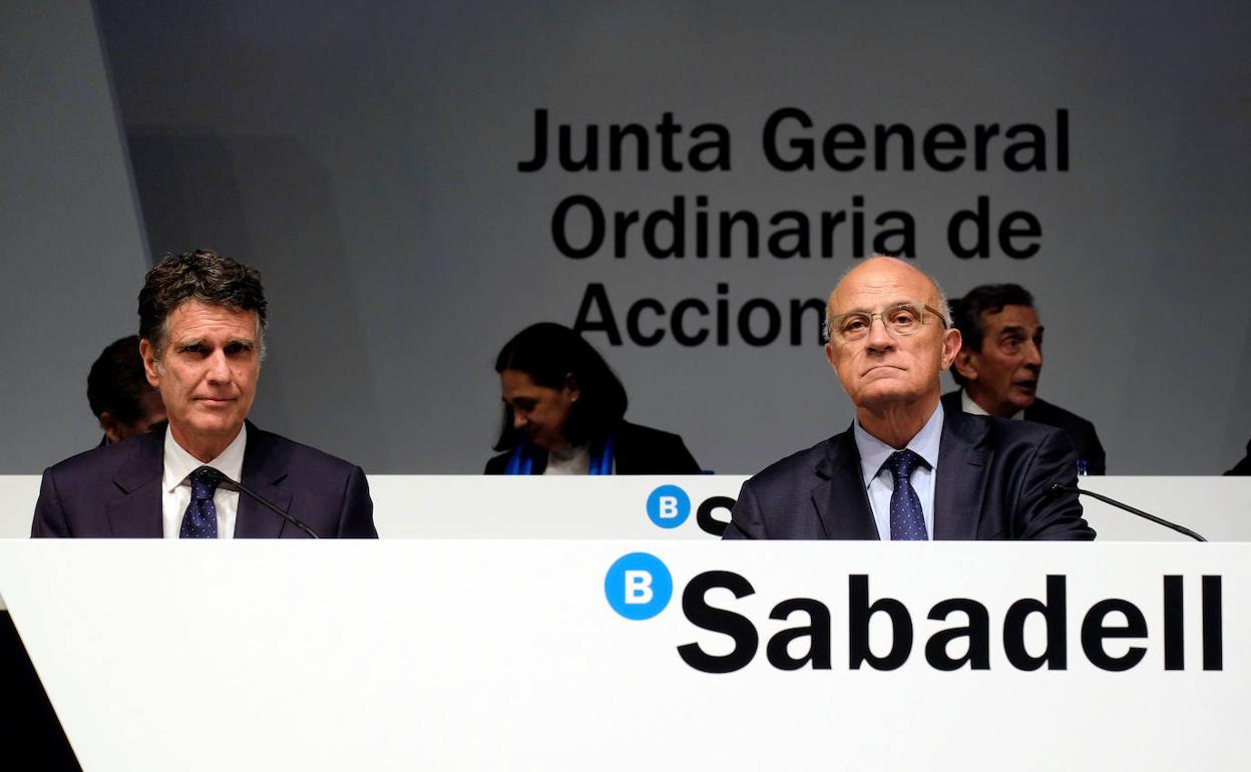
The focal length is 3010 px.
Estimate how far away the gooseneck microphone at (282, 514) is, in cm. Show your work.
Edge pixels: (197, 468), (320, 538)
Physical size parallel to the image plane ≈ 18.7 cm
Apparent size = sqrt((320 - 197)^2 + (538 - 468)^2) = 142 px
Distance = focal length * physical size / apparent size = 3010 * 18.7 / 142 = 396.4 cm
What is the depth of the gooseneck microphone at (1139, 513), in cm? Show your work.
Edge pixels: (1056, 484), (1206, 538)
Physical size parallel to the image plane ≈ 22.6 cm
Apparent size = sqrt((1206 - 1056)^2 + (538 - 484)^2) = 159 px
Distance = focal length * physical size / apparent size = 3010 * 22.6 / 159 = 427.8 cm
